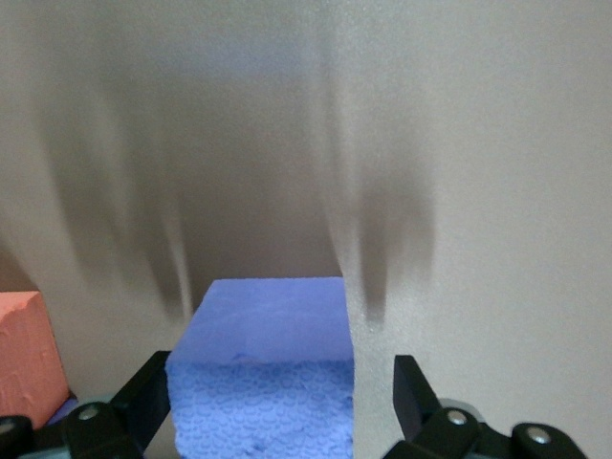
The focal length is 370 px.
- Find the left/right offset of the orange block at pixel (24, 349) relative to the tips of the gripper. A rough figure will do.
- 11 centimetres to the left
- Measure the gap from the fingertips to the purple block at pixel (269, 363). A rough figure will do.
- 6 centimetres
